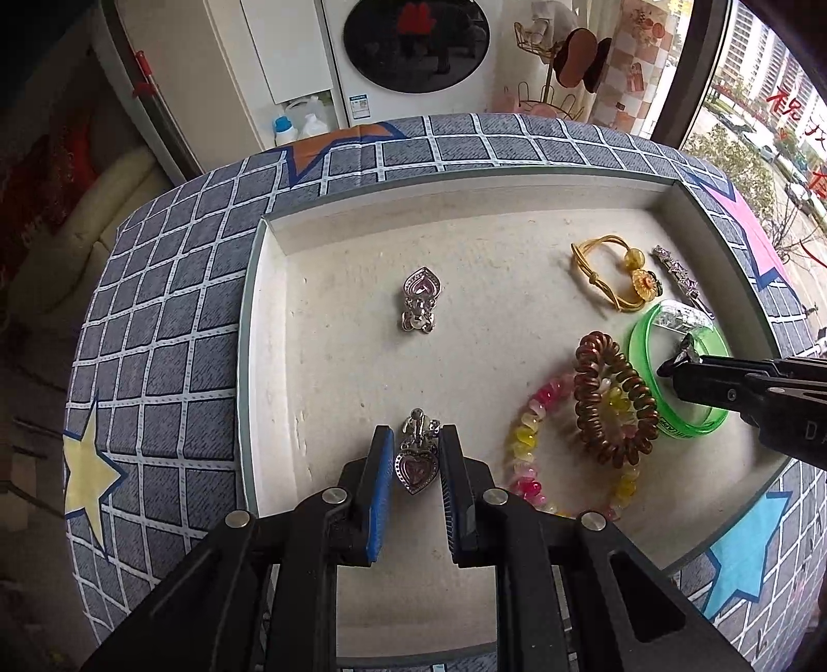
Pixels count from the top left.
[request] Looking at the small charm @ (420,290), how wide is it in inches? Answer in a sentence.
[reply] My estimate is 0.6 inches.
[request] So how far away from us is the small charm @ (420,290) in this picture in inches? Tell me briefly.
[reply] Estimated at 5.9 inches.
